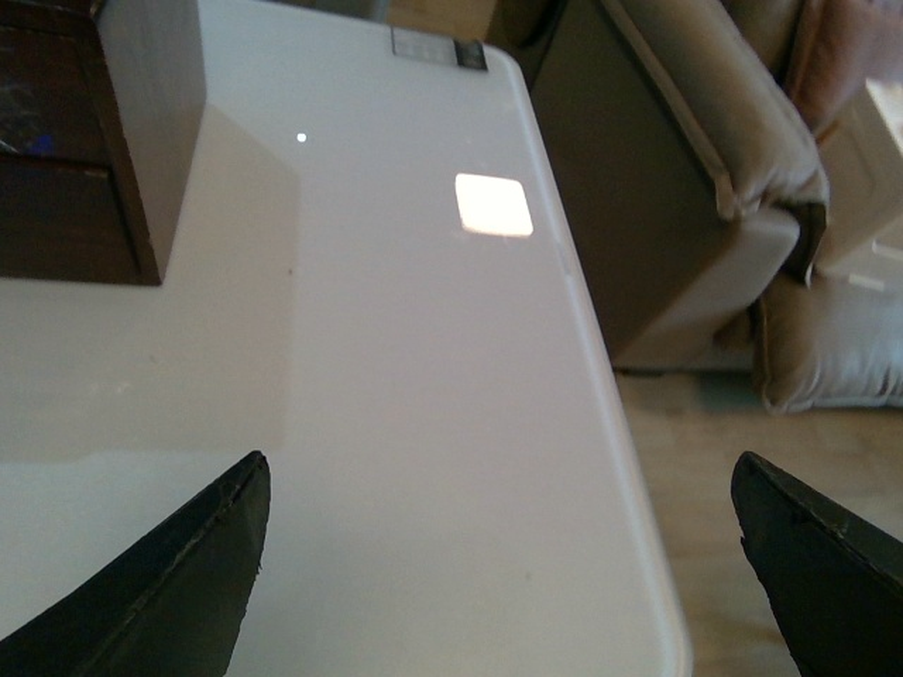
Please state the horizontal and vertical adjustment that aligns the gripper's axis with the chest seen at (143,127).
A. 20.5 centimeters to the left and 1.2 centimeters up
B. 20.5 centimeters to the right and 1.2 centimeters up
A.
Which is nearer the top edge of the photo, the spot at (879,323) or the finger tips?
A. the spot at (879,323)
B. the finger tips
A.
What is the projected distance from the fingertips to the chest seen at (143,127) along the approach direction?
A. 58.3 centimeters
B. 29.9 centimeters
B.
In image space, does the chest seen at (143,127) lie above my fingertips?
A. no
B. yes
B.
